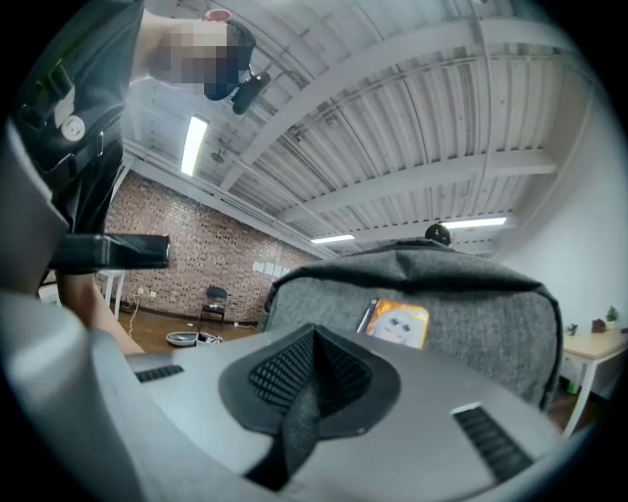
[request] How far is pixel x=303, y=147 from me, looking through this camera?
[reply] 185 cm
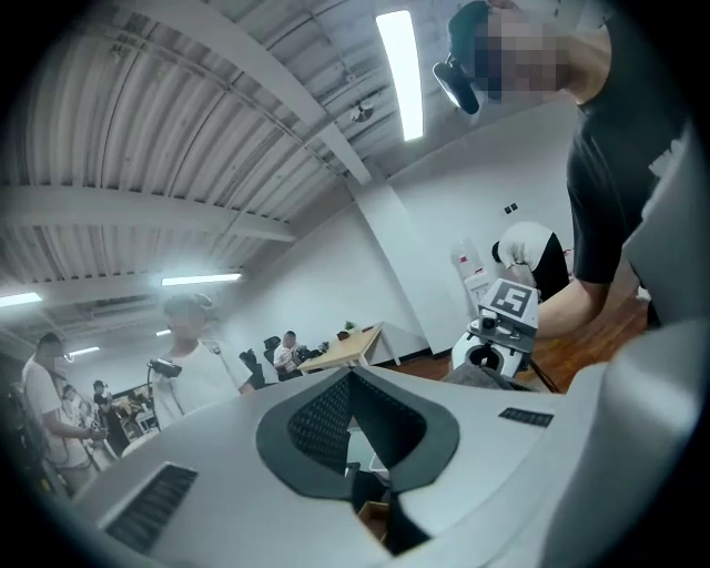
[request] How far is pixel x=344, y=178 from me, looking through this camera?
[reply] 232 cm
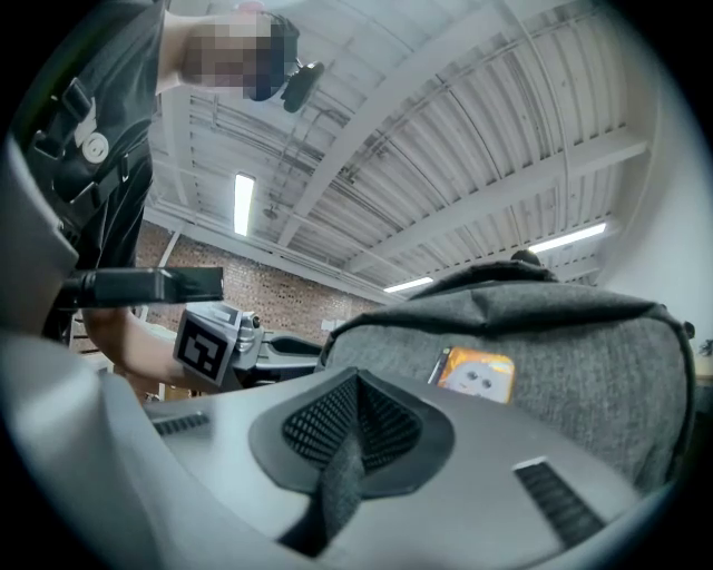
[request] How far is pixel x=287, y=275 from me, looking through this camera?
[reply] 343 cm
